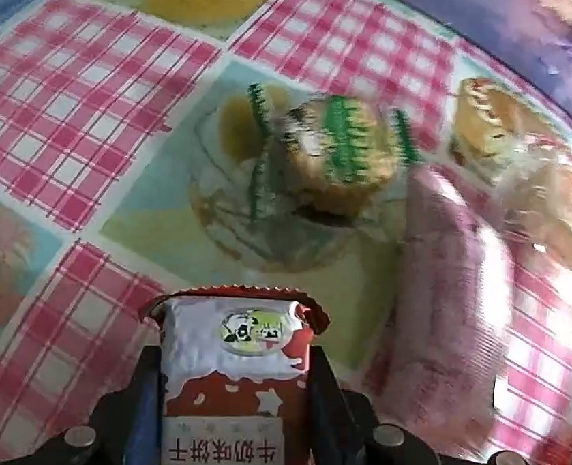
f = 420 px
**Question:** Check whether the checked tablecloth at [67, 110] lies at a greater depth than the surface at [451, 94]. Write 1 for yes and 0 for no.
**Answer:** 0

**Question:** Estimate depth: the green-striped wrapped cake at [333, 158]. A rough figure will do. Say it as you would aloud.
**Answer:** One hundred sixty-seven millimetres.

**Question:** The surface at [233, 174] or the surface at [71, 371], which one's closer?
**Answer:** The surface at [71, 371].

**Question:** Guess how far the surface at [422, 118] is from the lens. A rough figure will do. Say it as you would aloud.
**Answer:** Two hundred twenty-two millimetres.

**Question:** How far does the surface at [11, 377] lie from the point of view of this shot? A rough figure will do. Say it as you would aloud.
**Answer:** One hundred twenty millimetres.

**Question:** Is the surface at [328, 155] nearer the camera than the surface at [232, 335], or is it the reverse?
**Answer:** The surface at [232, 335].

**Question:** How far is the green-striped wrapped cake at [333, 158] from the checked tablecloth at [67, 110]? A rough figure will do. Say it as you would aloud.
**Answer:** One hundred twenty-three millimetres.

